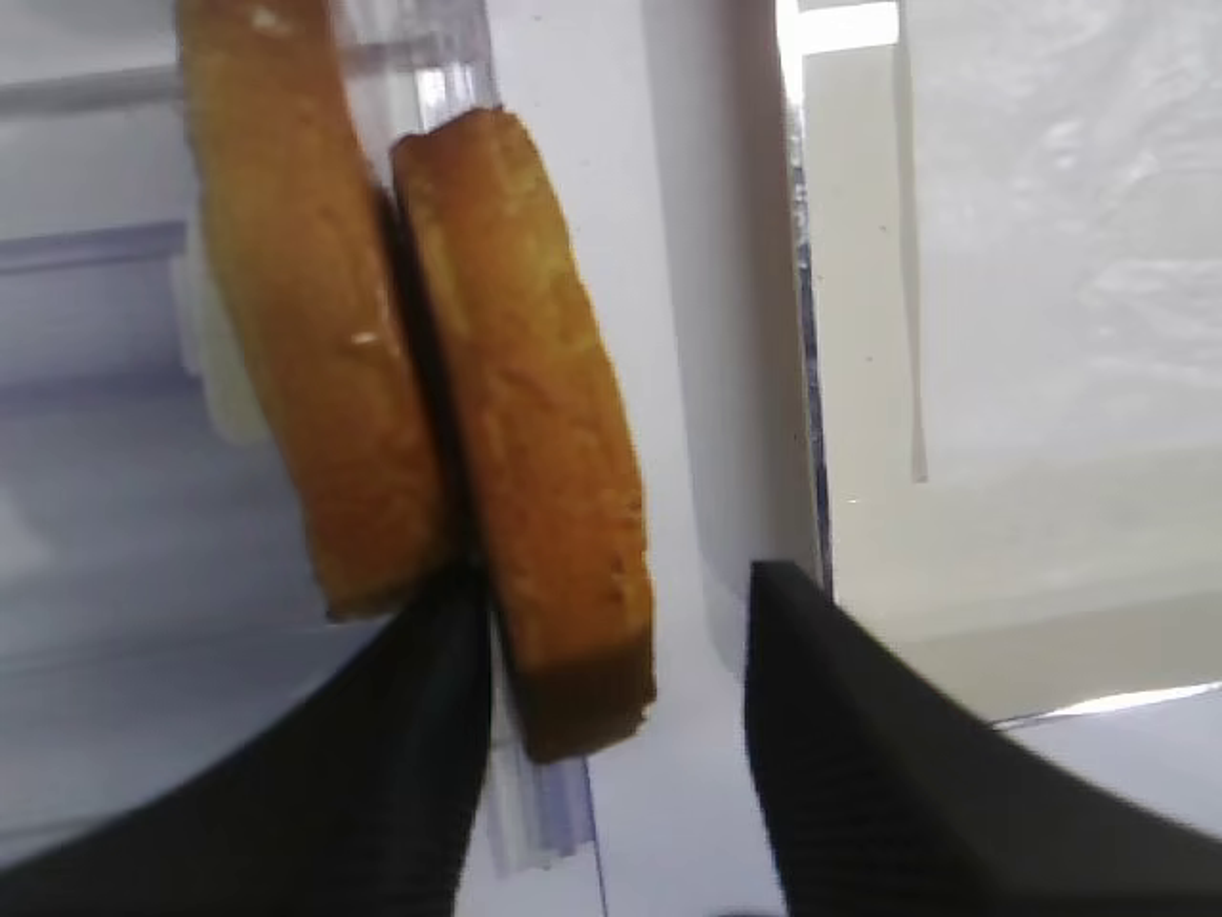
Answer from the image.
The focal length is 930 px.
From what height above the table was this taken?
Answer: 0.20 metres.
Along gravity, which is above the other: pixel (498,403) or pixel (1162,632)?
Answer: Pixel (498,403).
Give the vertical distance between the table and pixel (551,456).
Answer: 0.11 metres.
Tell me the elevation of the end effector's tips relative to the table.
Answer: 0.09 metres.
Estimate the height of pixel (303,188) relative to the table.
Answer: 0.10 metres.
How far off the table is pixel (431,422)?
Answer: 0.10 metres.
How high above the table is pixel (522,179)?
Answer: 0.09 metres.
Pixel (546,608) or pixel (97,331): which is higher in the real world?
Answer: Pixel (546,608).
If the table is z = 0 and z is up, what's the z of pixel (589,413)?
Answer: 0.10 metres.
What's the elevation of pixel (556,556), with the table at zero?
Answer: 0.11 metres.
